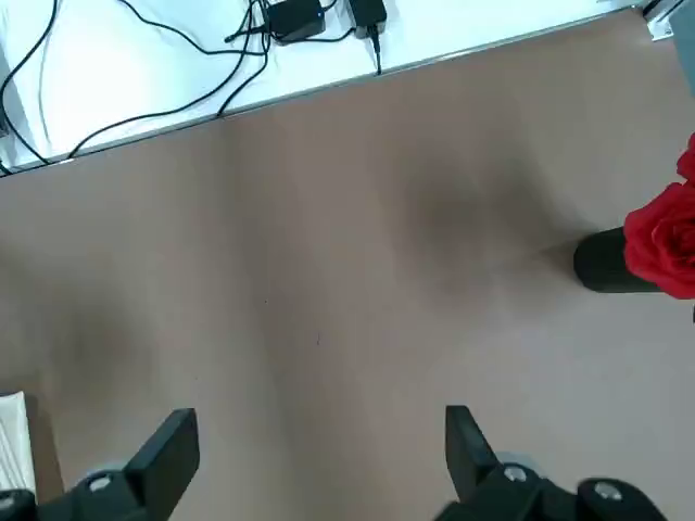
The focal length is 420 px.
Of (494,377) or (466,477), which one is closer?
(466,477)

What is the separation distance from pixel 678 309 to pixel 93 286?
906mm

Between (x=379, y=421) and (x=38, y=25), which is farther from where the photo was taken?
(x=38, y=25)

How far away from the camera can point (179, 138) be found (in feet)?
2.19

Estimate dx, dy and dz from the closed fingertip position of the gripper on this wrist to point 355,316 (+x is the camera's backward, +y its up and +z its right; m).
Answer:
(-0.489, -0.028, 0.019)

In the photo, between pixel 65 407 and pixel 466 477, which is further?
pixel 65 407

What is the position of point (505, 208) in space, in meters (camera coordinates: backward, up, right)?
(-0.659, 0.084, 0.246)

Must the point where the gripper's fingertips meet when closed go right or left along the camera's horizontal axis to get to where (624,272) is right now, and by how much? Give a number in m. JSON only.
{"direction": "right", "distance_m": 0.347}

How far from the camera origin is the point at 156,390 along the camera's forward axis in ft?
2.08

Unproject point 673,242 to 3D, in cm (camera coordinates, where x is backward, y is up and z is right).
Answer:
(-33.4, 1.6, 26.0)

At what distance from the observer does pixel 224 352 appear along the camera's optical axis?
63.9cm

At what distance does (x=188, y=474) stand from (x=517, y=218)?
24.71 inches

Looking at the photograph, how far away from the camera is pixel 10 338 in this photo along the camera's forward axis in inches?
25.18

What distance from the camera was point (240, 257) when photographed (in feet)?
2.14

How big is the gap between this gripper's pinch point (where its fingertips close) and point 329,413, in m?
0.51

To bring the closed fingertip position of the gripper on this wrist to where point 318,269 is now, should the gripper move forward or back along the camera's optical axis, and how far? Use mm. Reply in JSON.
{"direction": "forward", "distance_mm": 495}

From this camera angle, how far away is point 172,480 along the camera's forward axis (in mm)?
119

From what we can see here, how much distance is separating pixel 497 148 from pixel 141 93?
0.58m

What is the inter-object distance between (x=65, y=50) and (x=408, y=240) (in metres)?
0.64

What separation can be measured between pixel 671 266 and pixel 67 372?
0.77m

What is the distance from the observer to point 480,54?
2.238ft

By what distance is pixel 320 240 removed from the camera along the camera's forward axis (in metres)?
0.65

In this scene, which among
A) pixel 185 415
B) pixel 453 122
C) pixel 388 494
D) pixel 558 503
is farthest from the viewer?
pixel 453 122

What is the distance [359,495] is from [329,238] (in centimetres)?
38.9

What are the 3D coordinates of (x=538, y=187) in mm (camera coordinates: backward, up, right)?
(-662, 119, 299)

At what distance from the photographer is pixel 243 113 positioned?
2.209 ft

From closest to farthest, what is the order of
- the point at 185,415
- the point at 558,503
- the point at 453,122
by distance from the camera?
1. the point at 558,503
2. the point at 185,415
3. the point at 453,122
